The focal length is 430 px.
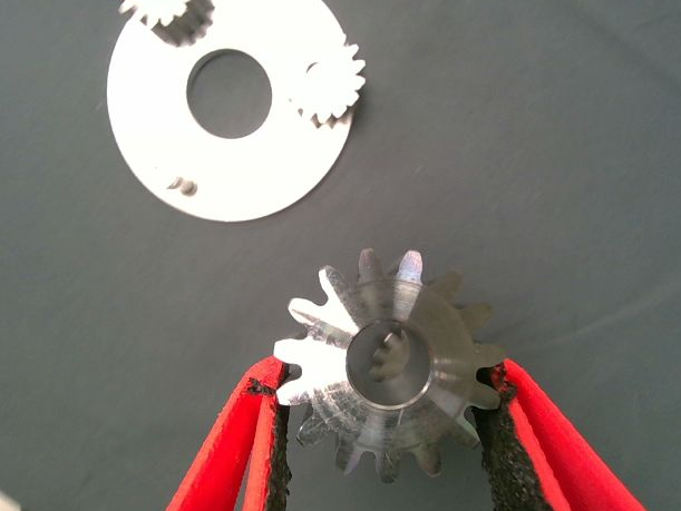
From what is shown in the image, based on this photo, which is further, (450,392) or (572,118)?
(572,118)

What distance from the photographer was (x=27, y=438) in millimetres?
277

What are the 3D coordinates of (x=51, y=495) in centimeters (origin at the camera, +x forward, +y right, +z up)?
(28.1, -18.8, -15.7)

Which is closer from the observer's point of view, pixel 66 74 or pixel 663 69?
pixel 663 69

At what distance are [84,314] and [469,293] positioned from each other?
0.232 metres

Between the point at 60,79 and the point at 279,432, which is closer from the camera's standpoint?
the point at 279,432

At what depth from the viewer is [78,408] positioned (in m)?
0.271

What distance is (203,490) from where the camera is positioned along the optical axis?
0.063 m

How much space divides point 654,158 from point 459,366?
0.747 feet

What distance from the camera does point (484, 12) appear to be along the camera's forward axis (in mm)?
227

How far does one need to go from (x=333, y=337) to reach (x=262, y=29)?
0.205 meters

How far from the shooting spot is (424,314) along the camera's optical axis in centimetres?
7.8

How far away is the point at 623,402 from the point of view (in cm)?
24.5

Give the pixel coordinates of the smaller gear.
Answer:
[390,363]

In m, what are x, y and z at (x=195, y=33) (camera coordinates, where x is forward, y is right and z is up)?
(0.226, -0.077, 0.119)

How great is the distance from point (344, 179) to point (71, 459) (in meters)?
0.249

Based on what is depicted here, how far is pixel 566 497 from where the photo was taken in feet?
0.218

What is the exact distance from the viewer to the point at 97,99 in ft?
0.802
